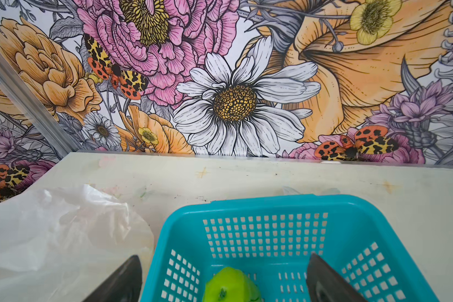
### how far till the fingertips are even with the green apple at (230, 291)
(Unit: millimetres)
Something like 63 millimetres.

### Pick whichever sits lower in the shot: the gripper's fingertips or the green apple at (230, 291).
The green apple at (230, 291) is lower in the shot.

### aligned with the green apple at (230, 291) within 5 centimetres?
no

